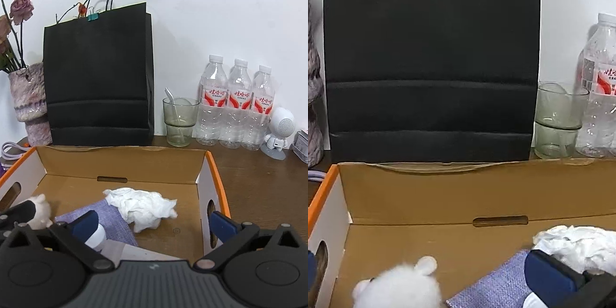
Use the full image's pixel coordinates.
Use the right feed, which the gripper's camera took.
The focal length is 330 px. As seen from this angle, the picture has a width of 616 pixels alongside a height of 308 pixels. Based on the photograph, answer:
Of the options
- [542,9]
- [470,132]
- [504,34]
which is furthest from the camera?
[542,9]

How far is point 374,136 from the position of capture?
1.307 feet

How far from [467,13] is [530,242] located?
0.848 feet

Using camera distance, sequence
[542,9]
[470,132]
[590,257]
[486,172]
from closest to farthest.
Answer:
[590,257], [486,172], [470,132], [542,9]

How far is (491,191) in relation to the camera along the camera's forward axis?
32.5 centimetres

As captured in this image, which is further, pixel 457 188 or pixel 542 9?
pixel 542 9

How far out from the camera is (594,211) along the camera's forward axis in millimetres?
352

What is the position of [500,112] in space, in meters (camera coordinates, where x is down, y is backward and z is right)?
(-0.051, -0.399, 0.047)

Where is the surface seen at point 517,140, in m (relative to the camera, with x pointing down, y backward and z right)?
(-0.017, -0.415, 0.071)

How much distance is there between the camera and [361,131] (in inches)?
15.54

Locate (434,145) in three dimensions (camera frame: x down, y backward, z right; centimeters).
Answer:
(-1.1, -41.0, -3.5)

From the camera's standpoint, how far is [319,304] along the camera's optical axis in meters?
0.20

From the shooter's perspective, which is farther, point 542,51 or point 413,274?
point 542,51

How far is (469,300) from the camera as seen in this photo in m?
0.23

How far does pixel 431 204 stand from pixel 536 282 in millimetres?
206

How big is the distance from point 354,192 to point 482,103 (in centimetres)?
18.5

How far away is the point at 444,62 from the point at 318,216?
23.0 cm

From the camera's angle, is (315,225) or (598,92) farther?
(598,92)

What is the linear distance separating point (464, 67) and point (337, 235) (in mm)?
234

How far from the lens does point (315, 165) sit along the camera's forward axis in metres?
0.44

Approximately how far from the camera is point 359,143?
1.306ft

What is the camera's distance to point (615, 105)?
474mm

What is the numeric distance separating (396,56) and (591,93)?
0.965 ft
